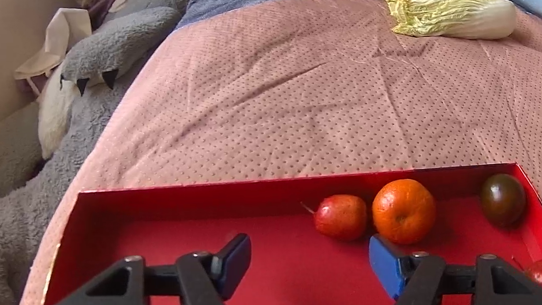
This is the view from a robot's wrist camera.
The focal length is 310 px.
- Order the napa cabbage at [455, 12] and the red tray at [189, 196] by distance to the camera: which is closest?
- The red tray.
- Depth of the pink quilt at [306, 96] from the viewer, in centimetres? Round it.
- 29 cm.
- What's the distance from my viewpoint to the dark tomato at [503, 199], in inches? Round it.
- 7 in.
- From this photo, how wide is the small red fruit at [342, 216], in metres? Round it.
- 0.03 m.
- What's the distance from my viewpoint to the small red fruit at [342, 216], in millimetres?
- 180 mm.
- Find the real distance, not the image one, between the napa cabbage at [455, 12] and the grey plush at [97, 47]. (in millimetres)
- 726 mm.
